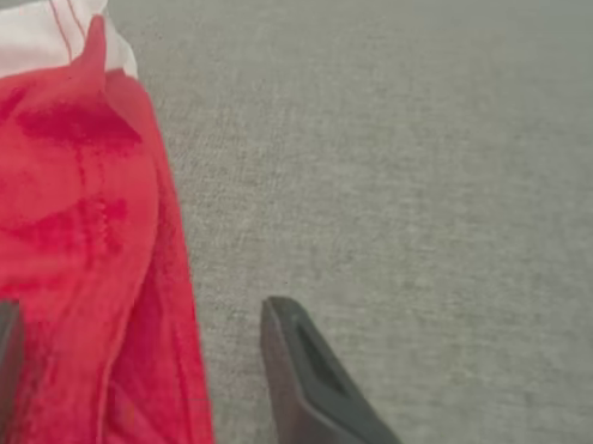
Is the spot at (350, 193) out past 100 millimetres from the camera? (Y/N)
Y
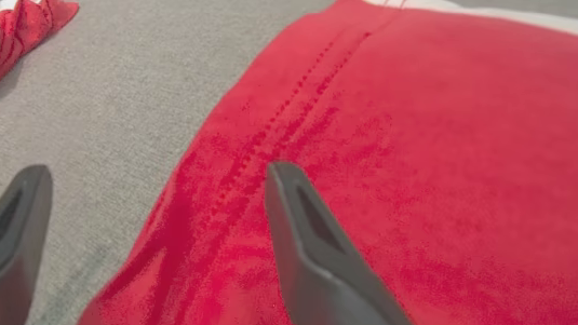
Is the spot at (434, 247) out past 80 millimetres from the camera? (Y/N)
Y
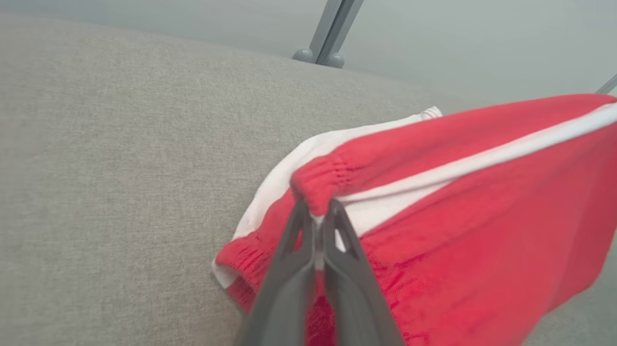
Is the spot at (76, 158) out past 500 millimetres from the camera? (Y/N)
N
